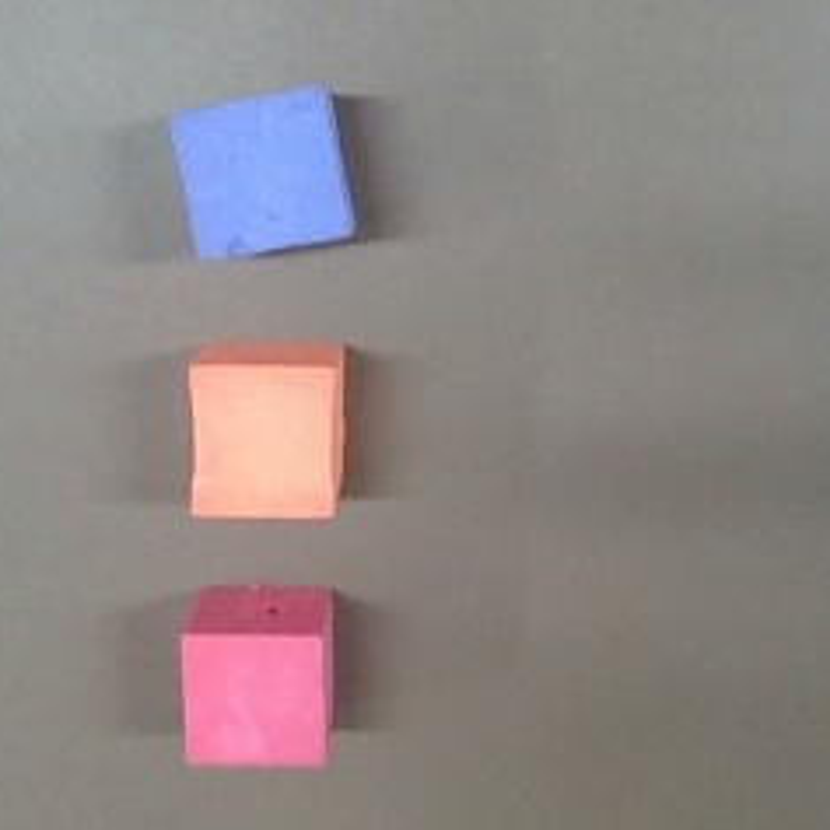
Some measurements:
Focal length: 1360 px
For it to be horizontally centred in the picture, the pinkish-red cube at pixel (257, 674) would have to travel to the right.
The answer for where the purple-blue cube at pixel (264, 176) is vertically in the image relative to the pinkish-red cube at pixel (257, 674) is up.
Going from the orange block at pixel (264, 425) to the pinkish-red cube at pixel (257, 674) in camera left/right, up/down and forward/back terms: 0.005 metres to the left, 0.105 metres down and 0.022 metres forward.
